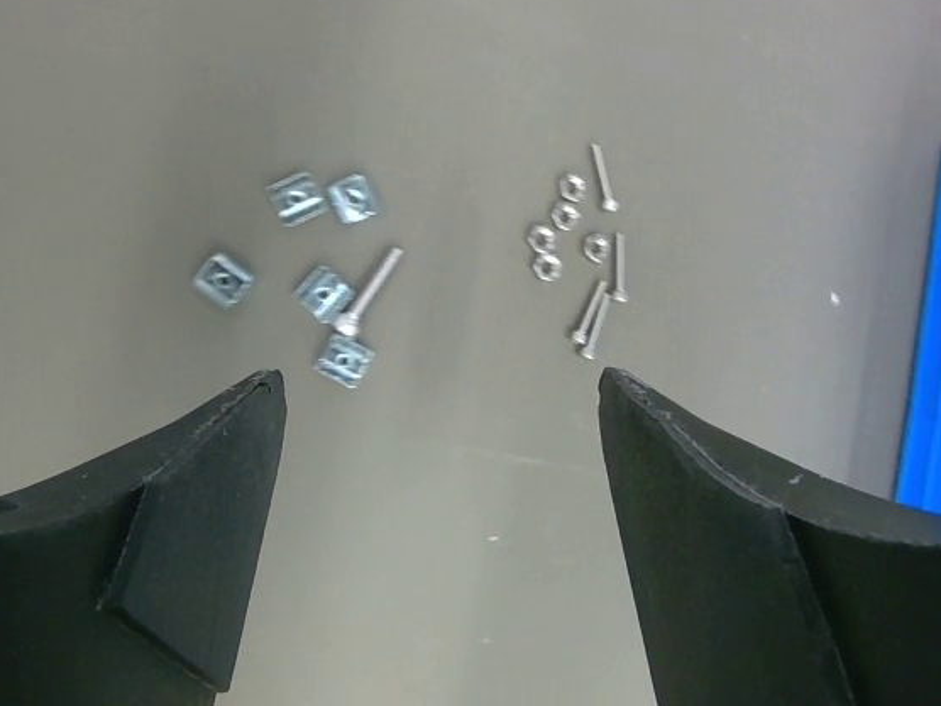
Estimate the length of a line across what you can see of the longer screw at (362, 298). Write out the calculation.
Actual size ~ 4.8 cm
Edges: (342, 335), (391, 248)
Apparent size = sqrt((391 - 342)**2 + (335 - 248)**2) = 100 px
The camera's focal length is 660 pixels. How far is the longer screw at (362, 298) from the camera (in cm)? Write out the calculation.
Depth = focal length * actual size / apparent size = 660 * 4.8 / 100 = 31.7 cm
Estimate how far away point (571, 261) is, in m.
0.340
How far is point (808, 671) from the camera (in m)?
0.067
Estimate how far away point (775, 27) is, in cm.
36.8
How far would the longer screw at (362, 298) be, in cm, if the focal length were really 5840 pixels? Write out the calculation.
Depth = focal length * actual size / apparent size = 5840 * 4.8 / 100 = 280.3 cm
